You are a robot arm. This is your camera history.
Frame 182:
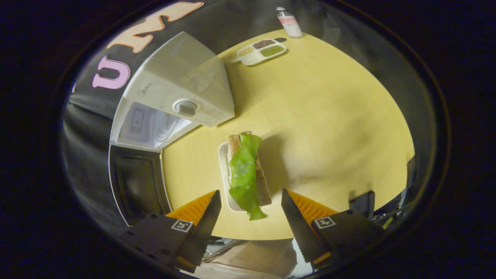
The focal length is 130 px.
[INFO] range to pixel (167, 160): 436 millimetres
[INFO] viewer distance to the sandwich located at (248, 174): 141 millimetres
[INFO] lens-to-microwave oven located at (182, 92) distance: 169 millimetres
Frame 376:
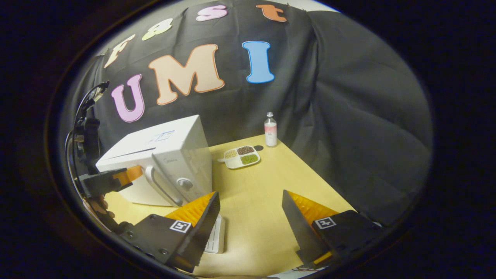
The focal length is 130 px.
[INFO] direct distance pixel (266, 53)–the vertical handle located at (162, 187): 789 millimetres
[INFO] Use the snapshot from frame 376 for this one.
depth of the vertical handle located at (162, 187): 252 millimetres
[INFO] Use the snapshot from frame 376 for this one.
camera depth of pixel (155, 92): 454 millimetres
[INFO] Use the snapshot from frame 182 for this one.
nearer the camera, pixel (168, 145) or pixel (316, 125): Pixel (316, 125)
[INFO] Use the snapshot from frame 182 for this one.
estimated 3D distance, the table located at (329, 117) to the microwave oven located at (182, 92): 280 millimetres
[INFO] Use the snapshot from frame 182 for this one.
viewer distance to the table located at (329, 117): 207 millimetres
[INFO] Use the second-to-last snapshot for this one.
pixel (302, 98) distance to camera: 239 millimetres
